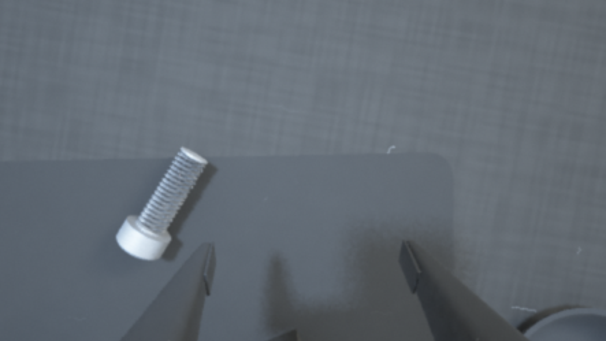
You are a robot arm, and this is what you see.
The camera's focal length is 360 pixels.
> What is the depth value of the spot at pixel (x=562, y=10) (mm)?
205 millimeters
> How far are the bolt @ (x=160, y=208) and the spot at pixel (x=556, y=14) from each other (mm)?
234 millimeters
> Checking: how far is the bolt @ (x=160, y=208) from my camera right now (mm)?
176 millimeters
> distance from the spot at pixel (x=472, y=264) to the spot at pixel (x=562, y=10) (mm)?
146 millimeters
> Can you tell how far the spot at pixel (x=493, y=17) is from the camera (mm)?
202 millimeters
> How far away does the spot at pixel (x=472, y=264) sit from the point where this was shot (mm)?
209 millimeters
